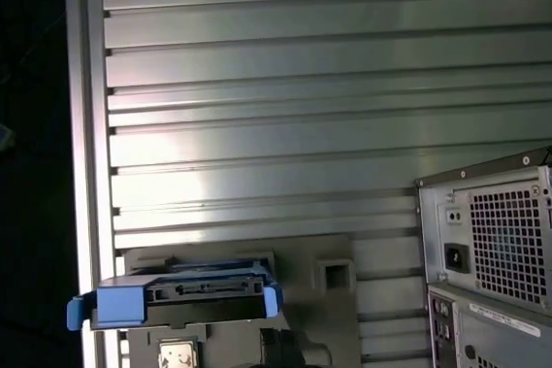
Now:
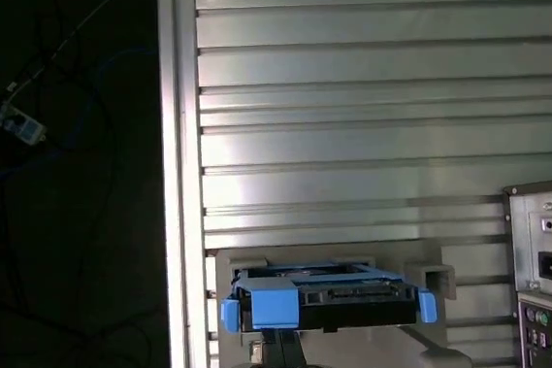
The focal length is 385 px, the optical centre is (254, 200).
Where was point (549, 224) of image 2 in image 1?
[452, 216]
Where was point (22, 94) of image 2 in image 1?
out of view
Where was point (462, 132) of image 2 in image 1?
[373, 126]
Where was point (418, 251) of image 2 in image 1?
[329, 246]
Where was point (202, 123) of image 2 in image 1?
[112, 123]
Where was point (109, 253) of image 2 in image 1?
hidden
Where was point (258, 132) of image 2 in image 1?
[170, 131]
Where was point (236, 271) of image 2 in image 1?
[137, 270]
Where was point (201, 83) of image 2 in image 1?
[110, 84]
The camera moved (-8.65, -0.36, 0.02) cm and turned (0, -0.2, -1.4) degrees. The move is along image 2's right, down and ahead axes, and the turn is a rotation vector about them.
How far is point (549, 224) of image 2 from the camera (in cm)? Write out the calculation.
In image 1: (452, 216)
Lens distortion: small
Without the rotation = (452, 216) rotated by (0, 0.2, 1.4) degrees = (453, 221)
Disparity in x = 453 - 549 = -96 px
Pixels from centre = 453 - 254 = 199 px
Depth = (focal length * move right - pixels from centre * move ahead) / disparity = (385 * (-8.65) - 199 * 0.02) / (-96) = (-3330.25 - 3.98) / (-96) = -3334.23 / (-96) = 34.7 cm
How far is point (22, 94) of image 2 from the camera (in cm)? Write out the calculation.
In image 1: out of view, so can't triangulate
Estimated depth ≈ 119.0 cm
